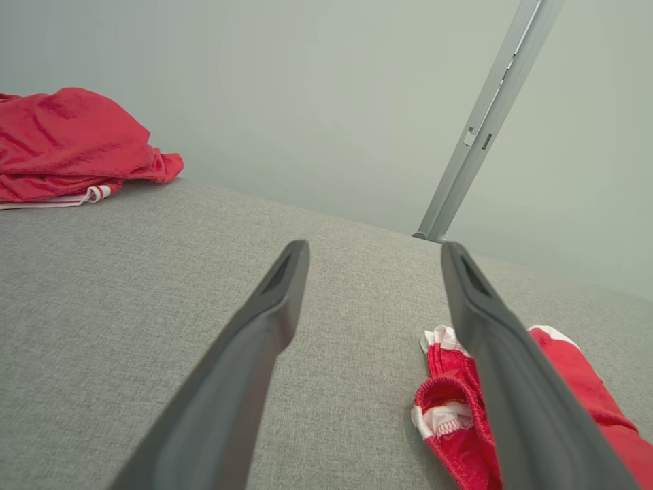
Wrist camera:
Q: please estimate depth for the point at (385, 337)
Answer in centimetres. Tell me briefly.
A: The point at (385, 337) has a depth from the camera of 27.8 centimetres.
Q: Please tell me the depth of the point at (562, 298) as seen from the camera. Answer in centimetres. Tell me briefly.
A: Relative to the camera, the point at (562, 298) sits at a depth of 42.3 centimetres.
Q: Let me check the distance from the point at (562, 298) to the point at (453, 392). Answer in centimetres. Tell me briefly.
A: The estimated distance from the point at (453, 392) to the point at (562, 298) is 32.0 centimetres.
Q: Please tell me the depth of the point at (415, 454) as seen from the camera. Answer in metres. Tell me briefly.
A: The point at (415, 454) lies at roughly 0.206 metres from the camera.
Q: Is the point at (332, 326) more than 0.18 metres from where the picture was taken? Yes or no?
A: yes
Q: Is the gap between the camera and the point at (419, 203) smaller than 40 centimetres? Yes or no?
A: no
